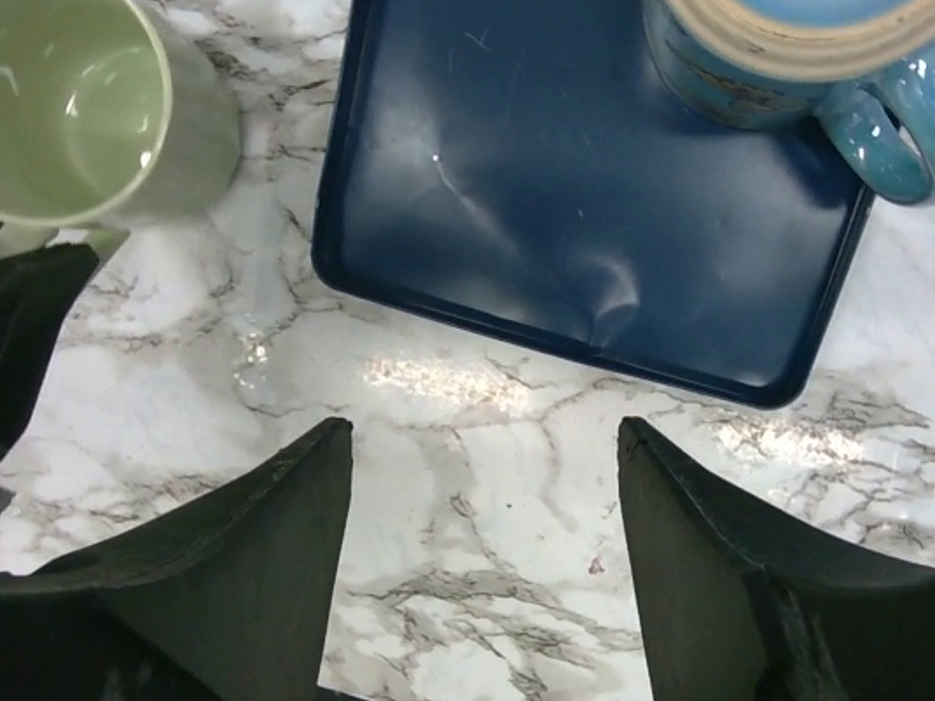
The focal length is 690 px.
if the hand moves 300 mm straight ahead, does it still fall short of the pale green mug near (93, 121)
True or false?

false

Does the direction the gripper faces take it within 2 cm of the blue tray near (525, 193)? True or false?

false

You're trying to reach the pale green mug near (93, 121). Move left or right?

left

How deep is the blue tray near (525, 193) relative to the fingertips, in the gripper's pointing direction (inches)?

6.0 in

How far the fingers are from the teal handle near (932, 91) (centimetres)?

13.9 cm

